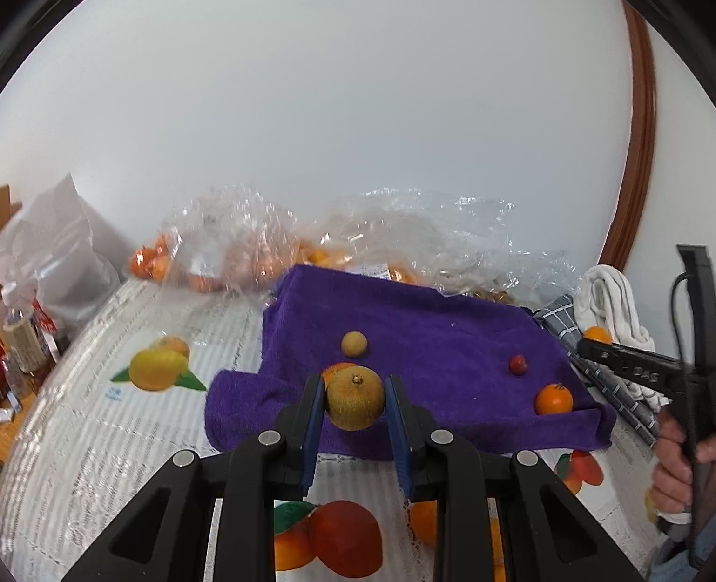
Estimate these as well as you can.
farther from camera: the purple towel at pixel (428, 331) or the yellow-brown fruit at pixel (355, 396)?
I think the purple towel.
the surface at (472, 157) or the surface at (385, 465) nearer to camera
The surface at (385, 465) is closest.
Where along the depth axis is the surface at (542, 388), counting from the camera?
Somewhere near 26.5 cm.
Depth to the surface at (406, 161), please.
39.6 cm from the camera.
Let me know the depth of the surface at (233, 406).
The camera is 14.3 cm from the surface at (233, 406).
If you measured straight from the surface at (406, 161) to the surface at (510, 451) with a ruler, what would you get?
About 39.2 cm.
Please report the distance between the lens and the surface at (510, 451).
I'd say 19.0 cm.
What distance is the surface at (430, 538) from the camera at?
It's 11.3 cm away.
